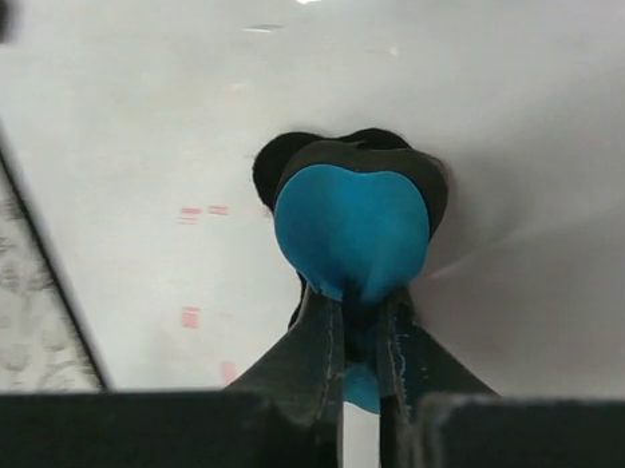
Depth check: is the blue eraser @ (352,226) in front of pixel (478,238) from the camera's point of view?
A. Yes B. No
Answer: A
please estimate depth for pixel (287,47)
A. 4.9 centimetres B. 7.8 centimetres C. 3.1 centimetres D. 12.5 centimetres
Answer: D
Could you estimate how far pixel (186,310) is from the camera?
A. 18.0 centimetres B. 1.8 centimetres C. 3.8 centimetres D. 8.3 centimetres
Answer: A
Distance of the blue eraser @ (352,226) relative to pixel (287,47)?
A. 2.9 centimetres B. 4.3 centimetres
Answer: B
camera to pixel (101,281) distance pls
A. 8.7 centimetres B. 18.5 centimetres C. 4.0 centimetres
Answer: B
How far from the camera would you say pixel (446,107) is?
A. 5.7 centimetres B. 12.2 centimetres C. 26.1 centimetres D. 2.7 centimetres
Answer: B
